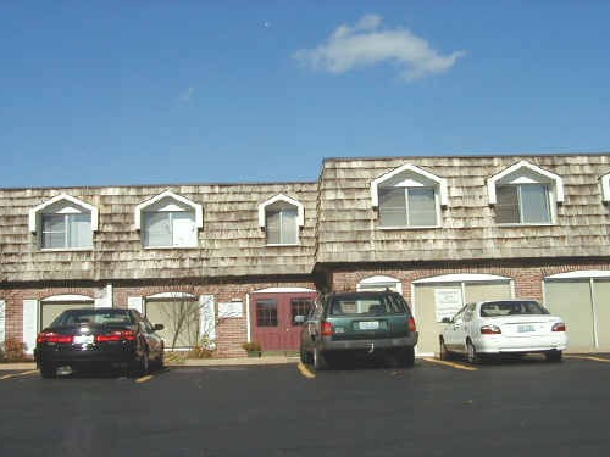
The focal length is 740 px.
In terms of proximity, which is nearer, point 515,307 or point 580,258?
point 515,307

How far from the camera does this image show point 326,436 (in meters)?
6.60

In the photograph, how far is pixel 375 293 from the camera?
566 inches

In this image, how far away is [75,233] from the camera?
24.8 metres

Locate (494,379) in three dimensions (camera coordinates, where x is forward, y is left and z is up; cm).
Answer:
(1106, -284, -227)

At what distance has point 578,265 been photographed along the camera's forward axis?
71.5ft

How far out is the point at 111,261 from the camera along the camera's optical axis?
78.6 ft

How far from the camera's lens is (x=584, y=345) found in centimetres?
2157

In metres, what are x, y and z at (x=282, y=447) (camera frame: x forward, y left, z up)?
(6.18, 0.19, -1.84)

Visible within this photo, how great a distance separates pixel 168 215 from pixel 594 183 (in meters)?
13.7

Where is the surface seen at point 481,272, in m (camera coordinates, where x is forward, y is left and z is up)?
(21.56, -5.15, -1.28)

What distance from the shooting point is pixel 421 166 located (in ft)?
73.4

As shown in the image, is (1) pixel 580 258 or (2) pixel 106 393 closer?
(2) pixel 106 393

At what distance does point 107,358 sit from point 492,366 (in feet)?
23.6

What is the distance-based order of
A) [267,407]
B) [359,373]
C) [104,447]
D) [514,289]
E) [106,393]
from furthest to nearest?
[514,289] > [359,373] > [106,393] > [267,407] > [104,447]

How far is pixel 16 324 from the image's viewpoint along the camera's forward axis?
23610mm

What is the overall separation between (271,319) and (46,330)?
11164 mm

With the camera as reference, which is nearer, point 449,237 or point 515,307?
point 515,307

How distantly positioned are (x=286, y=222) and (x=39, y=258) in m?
8.16

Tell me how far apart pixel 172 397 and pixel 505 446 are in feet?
17.5

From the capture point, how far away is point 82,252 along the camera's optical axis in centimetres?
2414

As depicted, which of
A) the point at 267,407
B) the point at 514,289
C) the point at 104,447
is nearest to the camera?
the point at 104,447

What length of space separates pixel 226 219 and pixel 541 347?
1290 centimetres
